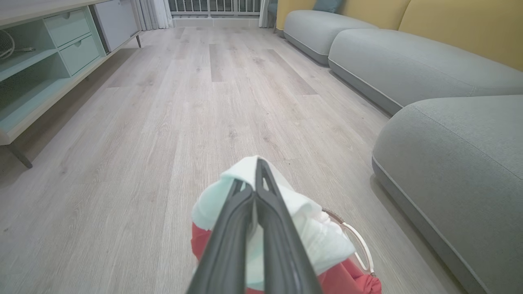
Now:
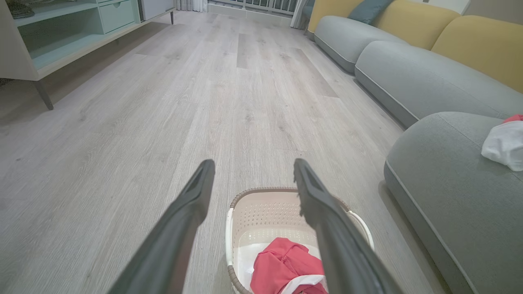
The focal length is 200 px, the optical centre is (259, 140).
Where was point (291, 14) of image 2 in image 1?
[257, 14]
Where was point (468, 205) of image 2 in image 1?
[455, 194]
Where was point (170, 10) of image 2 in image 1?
[135, 35]
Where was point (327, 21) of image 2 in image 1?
[294, 17]
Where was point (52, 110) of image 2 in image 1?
[32, 167]
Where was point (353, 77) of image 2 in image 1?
[328, 69]
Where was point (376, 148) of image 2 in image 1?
[362, 141]
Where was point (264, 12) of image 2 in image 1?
[230, 16]
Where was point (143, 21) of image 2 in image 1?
[108, 53]
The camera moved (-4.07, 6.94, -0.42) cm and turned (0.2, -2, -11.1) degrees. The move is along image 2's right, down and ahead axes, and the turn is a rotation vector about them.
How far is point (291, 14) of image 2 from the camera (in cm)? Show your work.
In image 1: (257, 14)
Lens distortion: small
Corrected for the turn = (257, 14) rotated by (-0.2, 2, 11.1) degrees = (288, 17)
Parallax in x = 288 - 291 = -3 px, too small to triangulate
Depth by eye: about 363.0 cm
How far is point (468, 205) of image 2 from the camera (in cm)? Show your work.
In image 1: (455, 194)
Lens distortion: too large to triangulate
Depth by eye: about 44.8 cm
